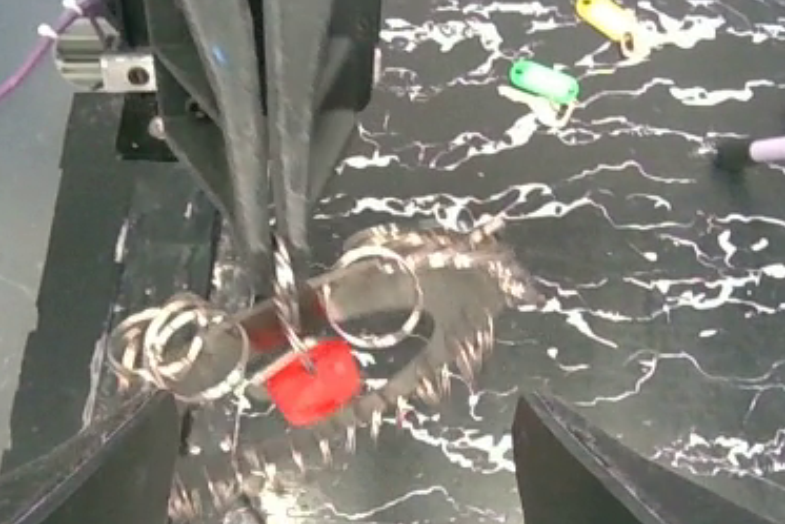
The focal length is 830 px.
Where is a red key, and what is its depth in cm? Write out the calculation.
Position in the image: (306, 394)
Edges: (281, 407), (354, 358)
Size in pixels = sqrt((354 - 281)^2 + (407 - 358)^2) = 88 px
Actual size: about 1.9 cm
Distance = focal length * actual size / size in pixels = 830 * 1.9 / 88 = 17.9 cm
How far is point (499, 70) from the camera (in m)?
0.584
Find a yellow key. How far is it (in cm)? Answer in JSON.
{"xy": [600, 11], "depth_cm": 58.8}
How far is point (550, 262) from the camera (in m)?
0.535
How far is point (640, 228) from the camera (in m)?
0.534
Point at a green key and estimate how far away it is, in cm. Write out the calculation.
Position in the image: (535, 78)
Edges: (512, 70), (577, 95)
Size in pixels = sqrt((577 - 512)^2 + (95 - 70)^2) = 70 px
Actual size: about 4.8 cm
Distance = focal length * actual size / size in pixels = 830 * 4.8 / 70 = 56.9 cm
